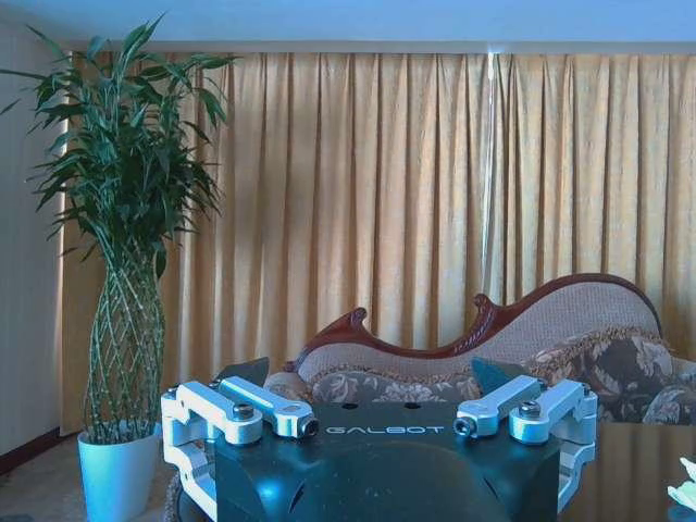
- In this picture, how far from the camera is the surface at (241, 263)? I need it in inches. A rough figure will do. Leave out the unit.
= 101
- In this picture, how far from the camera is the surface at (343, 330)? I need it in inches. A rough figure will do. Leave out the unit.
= 79
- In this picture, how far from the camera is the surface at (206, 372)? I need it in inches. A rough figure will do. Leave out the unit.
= 100
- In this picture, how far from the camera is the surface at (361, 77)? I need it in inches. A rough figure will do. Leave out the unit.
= 100
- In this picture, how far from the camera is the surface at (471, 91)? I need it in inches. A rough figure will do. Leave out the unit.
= 99
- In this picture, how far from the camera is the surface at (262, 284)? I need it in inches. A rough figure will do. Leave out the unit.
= 102
